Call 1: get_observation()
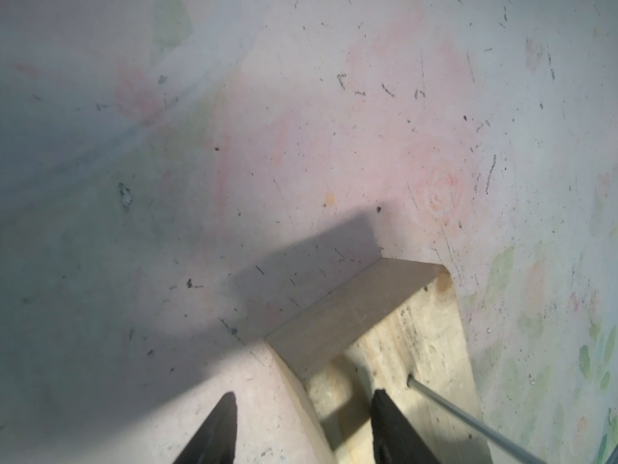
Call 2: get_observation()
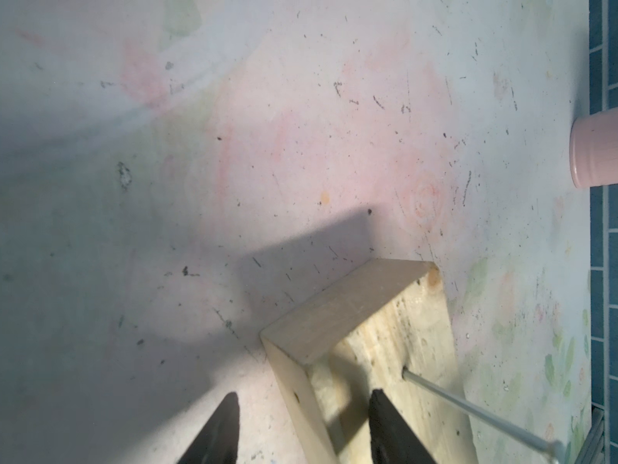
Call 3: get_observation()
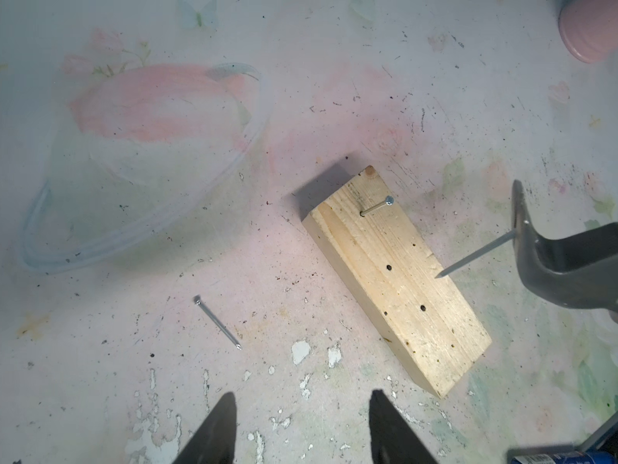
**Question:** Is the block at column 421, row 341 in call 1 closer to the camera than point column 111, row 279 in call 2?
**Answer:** nope

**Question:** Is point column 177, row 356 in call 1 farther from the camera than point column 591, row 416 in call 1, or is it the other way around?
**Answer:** point column 591, row 416 in call 1

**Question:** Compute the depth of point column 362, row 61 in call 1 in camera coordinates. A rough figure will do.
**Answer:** around 14 centimetres

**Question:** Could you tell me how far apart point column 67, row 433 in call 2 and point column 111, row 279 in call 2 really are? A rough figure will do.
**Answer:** around 5 centimetres

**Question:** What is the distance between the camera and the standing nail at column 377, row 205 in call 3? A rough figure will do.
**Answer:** around 24 centimetres

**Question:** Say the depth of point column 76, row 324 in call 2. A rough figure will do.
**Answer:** around 8 centimetres

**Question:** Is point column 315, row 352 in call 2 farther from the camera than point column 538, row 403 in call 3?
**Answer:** nope

